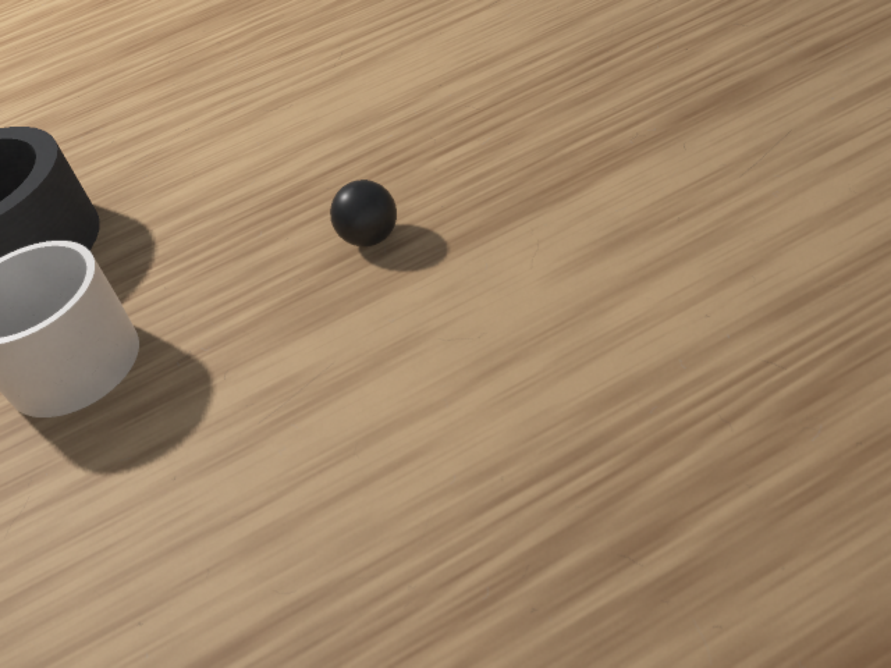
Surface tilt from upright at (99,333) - 1 deg
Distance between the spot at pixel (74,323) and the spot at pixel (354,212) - 13.0 centimeters
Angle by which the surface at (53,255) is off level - 90 deg
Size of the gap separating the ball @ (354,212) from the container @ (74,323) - 10.3 centimeters
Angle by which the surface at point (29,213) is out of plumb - 0 deg
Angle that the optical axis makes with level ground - 44 deg
